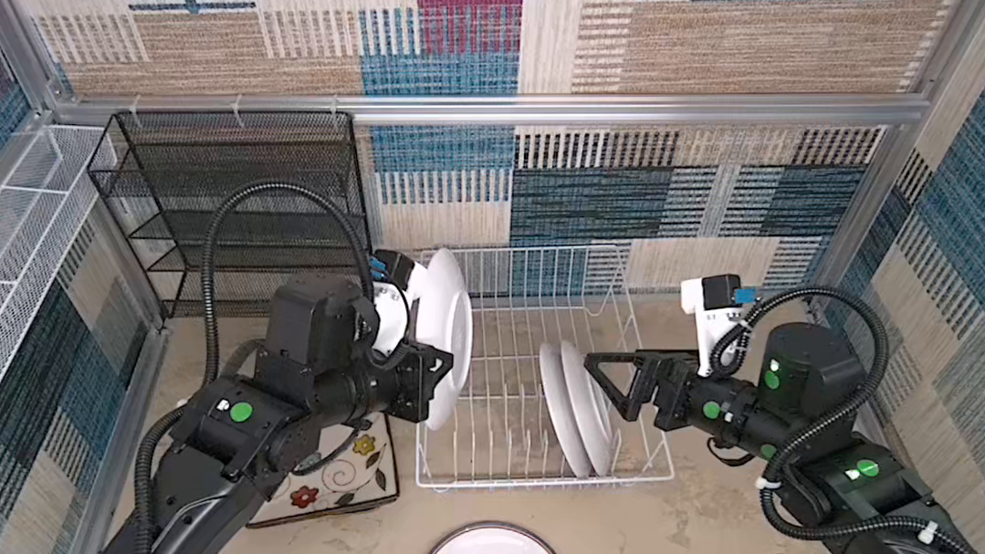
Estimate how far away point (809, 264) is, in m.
1.217
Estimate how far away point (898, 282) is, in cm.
104.0
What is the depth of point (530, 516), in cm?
96.8
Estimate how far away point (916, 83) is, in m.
0.949
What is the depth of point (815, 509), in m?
0.524
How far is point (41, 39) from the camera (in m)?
0.888
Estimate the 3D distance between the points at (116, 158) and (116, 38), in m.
0.150
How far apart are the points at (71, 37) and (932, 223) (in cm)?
118.2
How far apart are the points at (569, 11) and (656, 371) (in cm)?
52.4
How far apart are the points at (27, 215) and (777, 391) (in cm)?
88.4
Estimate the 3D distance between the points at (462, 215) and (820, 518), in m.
0.760
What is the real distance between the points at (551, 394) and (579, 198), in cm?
39.1
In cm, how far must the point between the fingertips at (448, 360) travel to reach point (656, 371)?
20.8
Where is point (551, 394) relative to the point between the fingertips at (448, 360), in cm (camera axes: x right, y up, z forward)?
12.8, -4.2, 17.5
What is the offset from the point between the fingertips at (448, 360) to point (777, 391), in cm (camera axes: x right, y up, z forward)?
26.7, -2.8, -15.1
